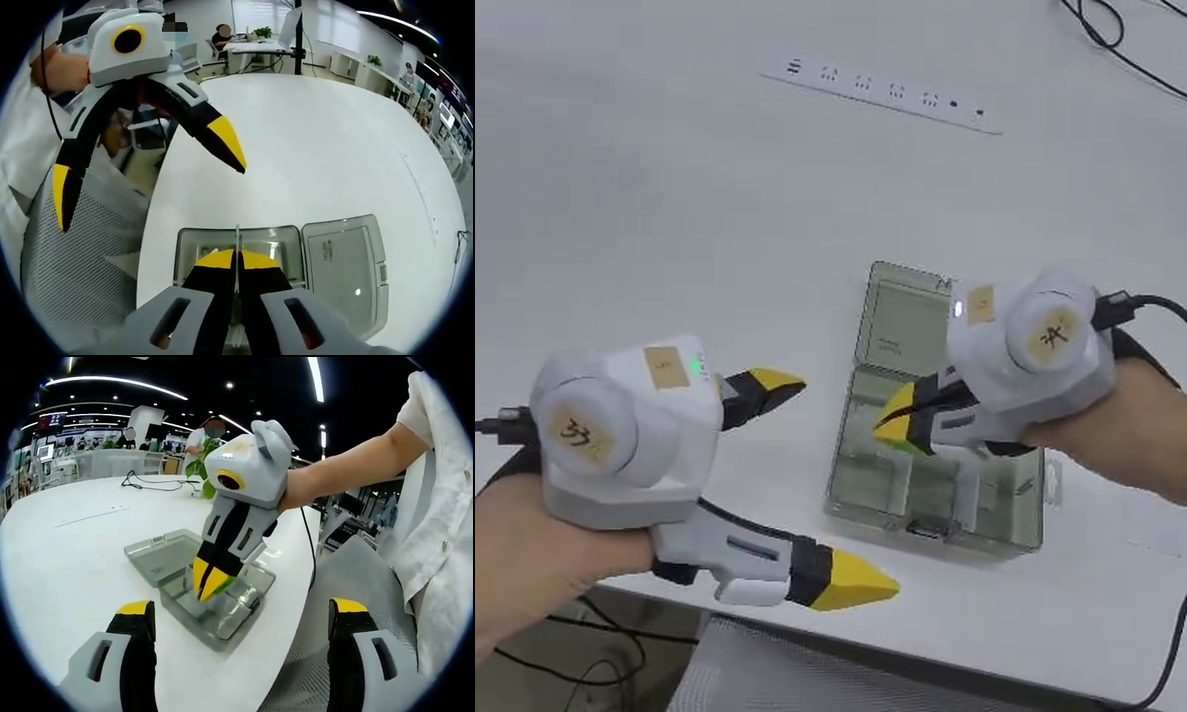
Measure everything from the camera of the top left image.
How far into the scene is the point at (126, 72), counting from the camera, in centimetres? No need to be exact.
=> That's 9 cm.
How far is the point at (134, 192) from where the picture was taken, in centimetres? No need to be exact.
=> Looks like 20 cm.
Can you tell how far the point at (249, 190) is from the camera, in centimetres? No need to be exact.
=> The camera is 21 cm from the point at (249, 190).
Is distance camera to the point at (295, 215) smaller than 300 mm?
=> yes
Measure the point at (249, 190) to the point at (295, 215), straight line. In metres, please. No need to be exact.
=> It's about 0.07 m.
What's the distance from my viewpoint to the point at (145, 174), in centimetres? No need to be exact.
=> It's about 124 cm away.
